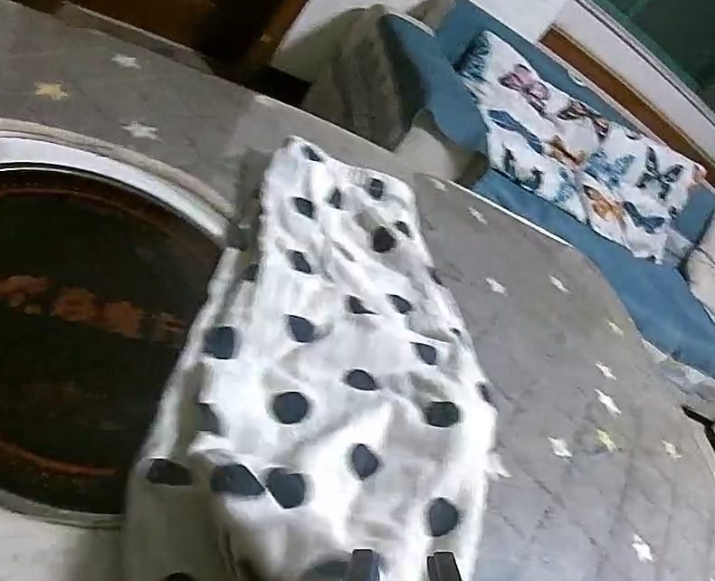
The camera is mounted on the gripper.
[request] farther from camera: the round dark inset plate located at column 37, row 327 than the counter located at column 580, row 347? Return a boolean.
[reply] False
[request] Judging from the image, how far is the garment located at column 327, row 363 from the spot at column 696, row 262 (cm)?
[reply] Somewhere around 281.5 centimeters.
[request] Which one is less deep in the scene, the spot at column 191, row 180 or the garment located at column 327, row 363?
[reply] The garment located at column 327, row 363.
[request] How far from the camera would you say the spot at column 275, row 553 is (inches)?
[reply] Roughly 9.0 inches.
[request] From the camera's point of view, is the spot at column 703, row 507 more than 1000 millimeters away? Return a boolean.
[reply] False
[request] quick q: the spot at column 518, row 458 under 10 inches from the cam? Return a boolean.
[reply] False
